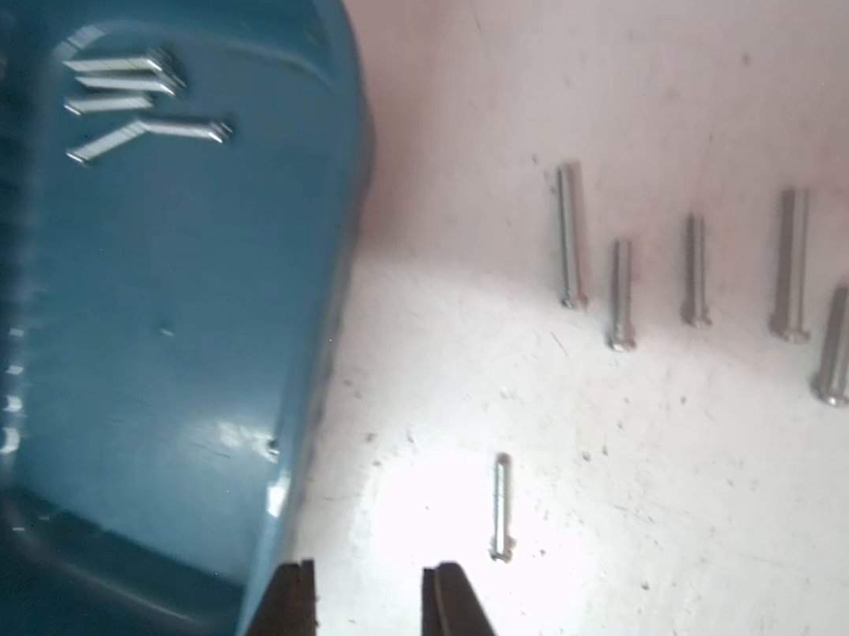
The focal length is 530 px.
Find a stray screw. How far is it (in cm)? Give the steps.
Pixel: (502, 542)
Edge pixels: (501, 560), (506, 454)
Apparent size = √((506 - 501)² + (560 - 454)²) = 106 px
Real size ≈ 3.5 cm
Depth = focal length · real size / apparent size = 530 · 3.5 / 106 = 17.5 cm
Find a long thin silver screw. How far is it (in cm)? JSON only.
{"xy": [830, 386], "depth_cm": 16.3}
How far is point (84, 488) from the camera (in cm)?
23.0
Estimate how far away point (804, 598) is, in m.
0.170
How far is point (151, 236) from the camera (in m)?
0.214
